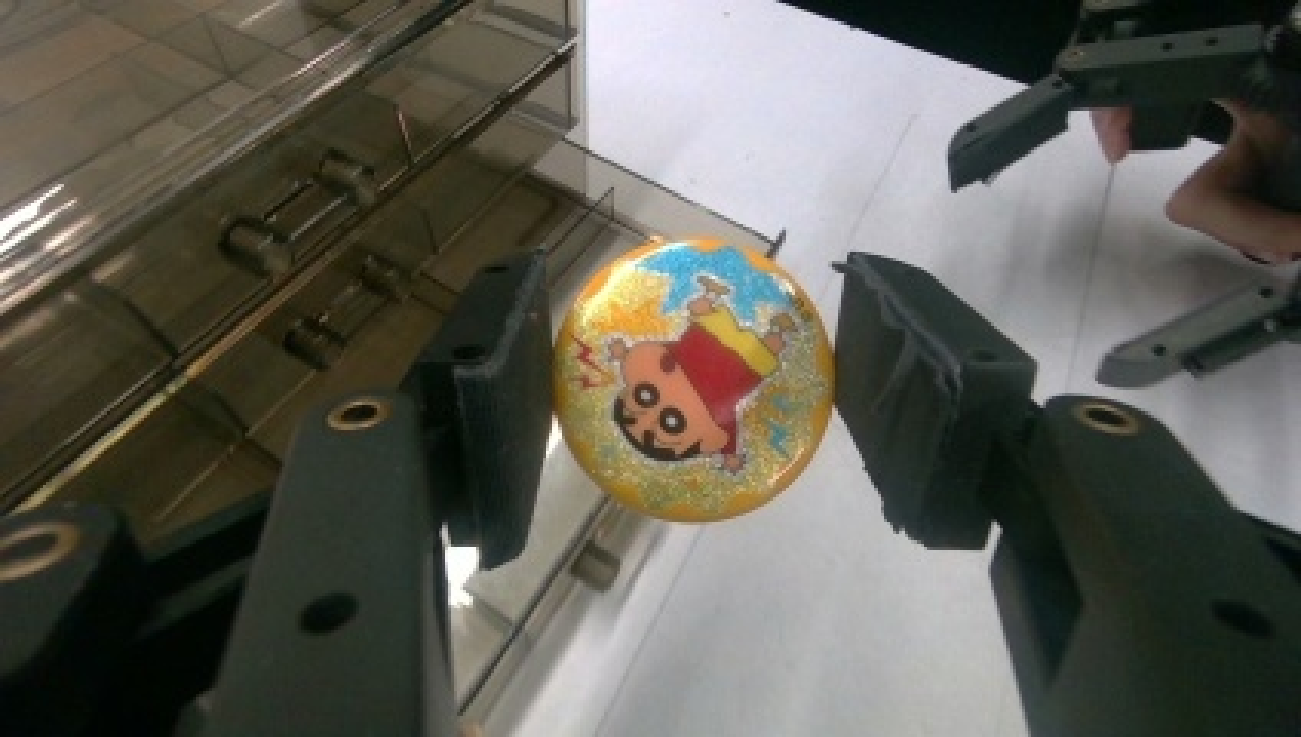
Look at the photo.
Q1. Does the width of the round badge exceed 8.5 centimetres? Format: JSON
A1. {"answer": false}

Q2. Depth reading at the round badge, in centimetres? A rough figure will do. Format: JSON
A2. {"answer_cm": 9}

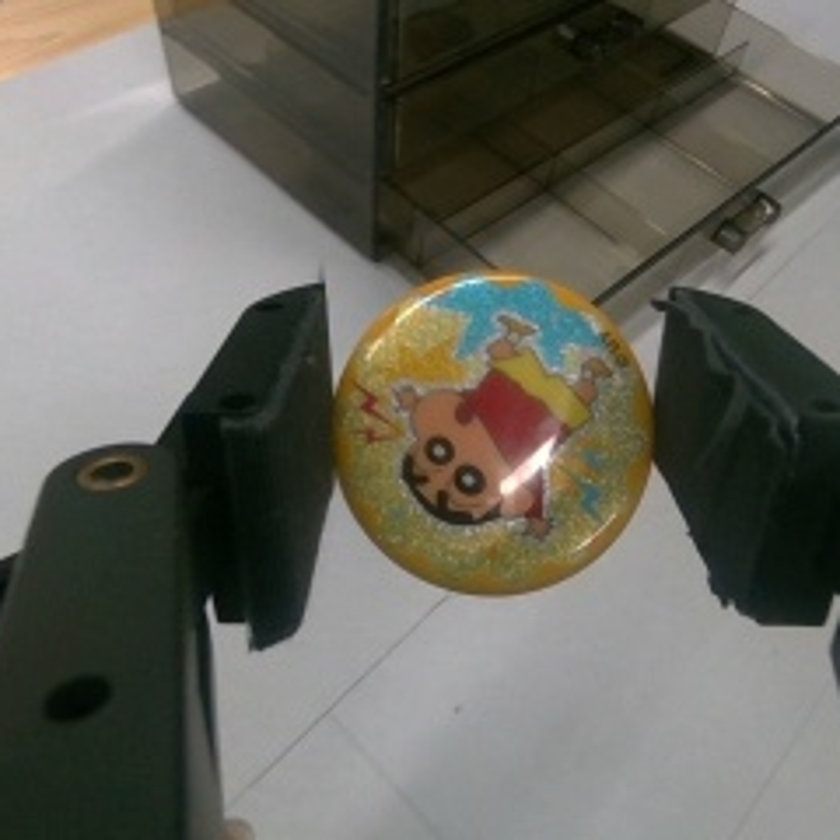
Q3. Depth reading at the round badge, in centimetres? A rough figure will do. Format: JSON
A3. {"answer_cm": 9}

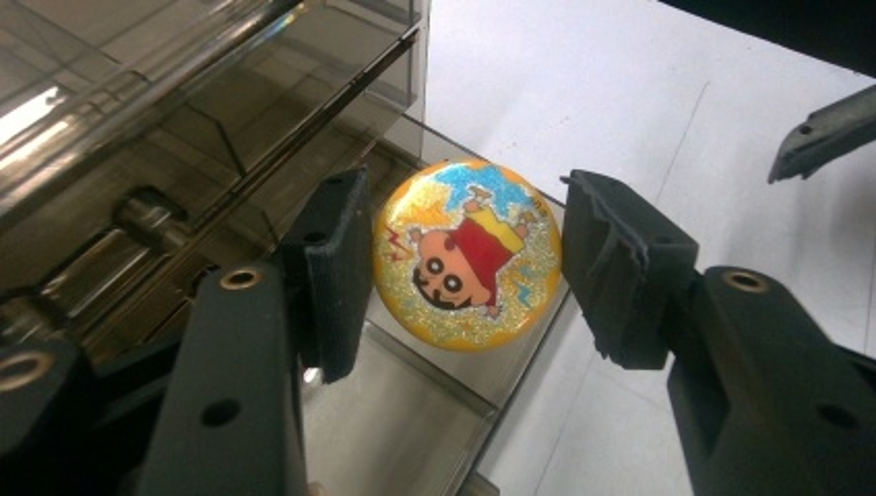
Q4. Depth reading at the round badge, in centimetres? A rough figure will do. Format: JSON
A4. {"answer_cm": 9}

